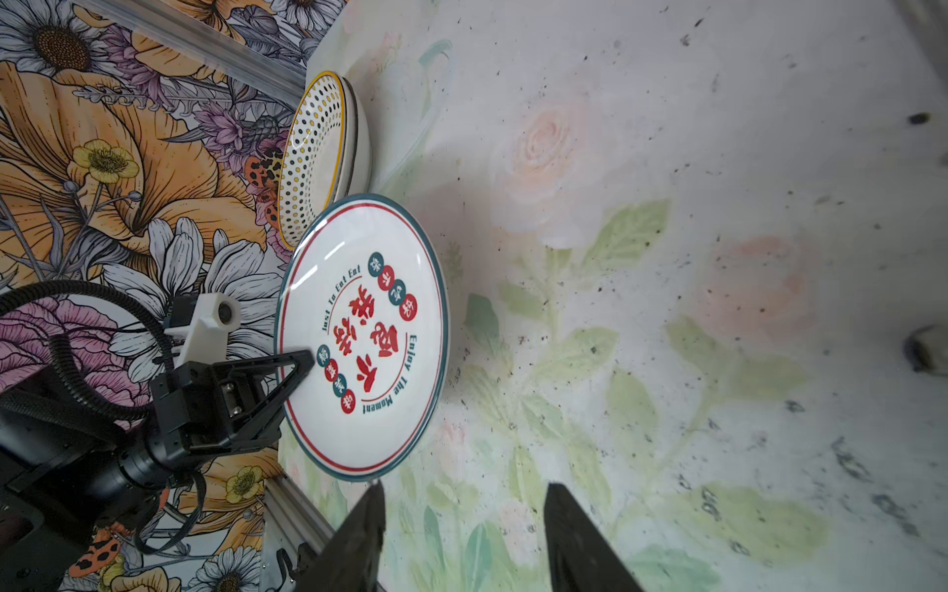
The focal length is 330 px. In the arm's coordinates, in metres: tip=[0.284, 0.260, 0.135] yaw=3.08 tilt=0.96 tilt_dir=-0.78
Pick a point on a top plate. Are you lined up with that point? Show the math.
Top plate: at (363, 299)
Going straight down, the gripper lands at: (629, 429)
Gap right in the image ≈ -0.181 m
Gap up in the image ≈ 0.080 m
Image right, in the arm's axes = (cos(yaw), sin(yaw)) = (cos(3.08), sin(3.08)) = (-0.998, 0.062)
Image up, in the arm's axes = (-sin(yaw), cos(yaw)) = (-0.062, -0.998)
Move = gap right × image right + gap up × image up = -0.181 × (-0.998, 0.062) + 0.080 × (-0.062, -0.998) = (0.176, -0.091) m
Target = tip + move = (0.284, 0.260) + (0.176, -0.091) = (0.460, 0.169) m
Length of the move = √(0.176² + (-0.091)²) = 0.198 m
Lined up (within 0.02 m)? 0.198 ≥ 0.02, so no
